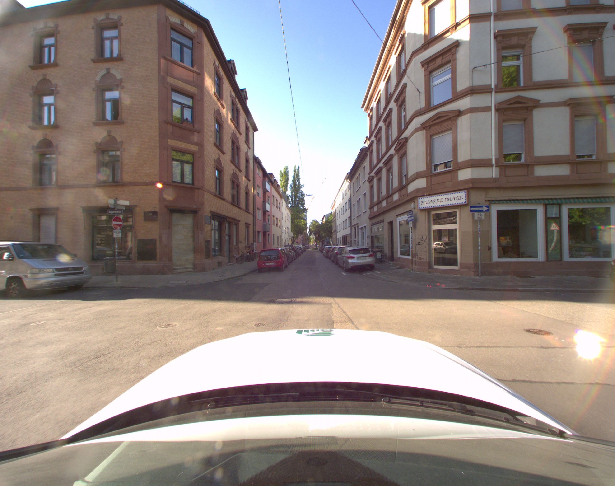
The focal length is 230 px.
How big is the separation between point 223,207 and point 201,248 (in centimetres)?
430

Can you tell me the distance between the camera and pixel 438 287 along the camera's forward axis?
8371 millimetres

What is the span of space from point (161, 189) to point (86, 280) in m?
5.27

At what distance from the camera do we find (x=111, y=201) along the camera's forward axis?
12.2 metres

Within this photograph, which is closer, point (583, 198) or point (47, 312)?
point (47, 312)

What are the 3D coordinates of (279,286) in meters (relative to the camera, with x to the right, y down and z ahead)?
(-1.21, 1.66, 8.59)

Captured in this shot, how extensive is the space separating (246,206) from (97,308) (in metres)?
17.6

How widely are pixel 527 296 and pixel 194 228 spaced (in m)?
14.5

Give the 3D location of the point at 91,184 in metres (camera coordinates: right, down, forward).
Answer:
(-11.85, -3.01, 12.35)

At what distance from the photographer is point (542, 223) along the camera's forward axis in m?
10.1

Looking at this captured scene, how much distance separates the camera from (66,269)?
26.9 feet

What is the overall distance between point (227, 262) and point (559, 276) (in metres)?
18.0

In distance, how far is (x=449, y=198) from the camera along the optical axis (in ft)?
35.5

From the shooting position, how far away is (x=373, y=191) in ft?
68.2

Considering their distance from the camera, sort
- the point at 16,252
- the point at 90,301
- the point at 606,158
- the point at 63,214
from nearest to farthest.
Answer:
1. the point at 90,301
2. the point at 16,252
3. the point at 606,158
4. the point at 63,214

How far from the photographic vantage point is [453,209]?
11.1 metres

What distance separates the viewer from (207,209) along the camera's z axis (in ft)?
45.5

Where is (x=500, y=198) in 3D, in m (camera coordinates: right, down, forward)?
(8.44, -1.88, 10.29)

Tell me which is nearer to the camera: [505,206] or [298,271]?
[505,206]

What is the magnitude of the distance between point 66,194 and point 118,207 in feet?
17.6

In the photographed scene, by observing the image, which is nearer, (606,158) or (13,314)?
(13,314)

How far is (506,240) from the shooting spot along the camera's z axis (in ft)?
37.1

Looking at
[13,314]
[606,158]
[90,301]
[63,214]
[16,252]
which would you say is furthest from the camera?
[63,214]
